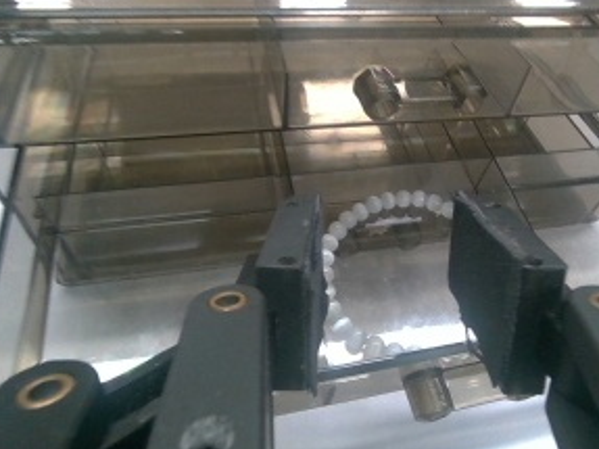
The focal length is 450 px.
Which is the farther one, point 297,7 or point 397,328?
point 397,328

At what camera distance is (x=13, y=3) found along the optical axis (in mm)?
107

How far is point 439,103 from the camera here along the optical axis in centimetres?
12.3

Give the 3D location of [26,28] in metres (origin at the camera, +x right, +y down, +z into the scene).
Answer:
(-0.059, -0.043, 0.104)

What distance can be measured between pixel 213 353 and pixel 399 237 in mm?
138

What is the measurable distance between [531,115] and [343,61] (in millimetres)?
69

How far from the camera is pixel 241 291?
75mm

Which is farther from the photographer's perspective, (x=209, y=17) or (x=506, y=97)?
(x=506, y=97)

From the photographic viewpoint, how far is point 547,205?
7.41 inches

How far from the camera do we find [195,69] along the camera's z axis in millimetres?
115

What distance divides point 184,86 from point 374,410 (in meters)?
0.119

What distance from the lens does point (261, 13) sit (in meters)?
0.110

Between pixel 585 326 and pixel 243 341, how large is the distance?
0.050 metres

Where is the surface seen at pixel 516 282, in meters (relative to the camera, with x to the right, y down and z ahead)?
(0.038, 0.010, 0.075)

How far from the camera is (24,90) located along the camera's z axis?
113mm

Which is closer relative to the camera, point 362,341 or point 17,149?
point 17,149

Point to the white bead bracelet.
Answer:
(345, 276)

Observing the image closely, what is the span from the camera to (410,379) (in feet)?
0.361
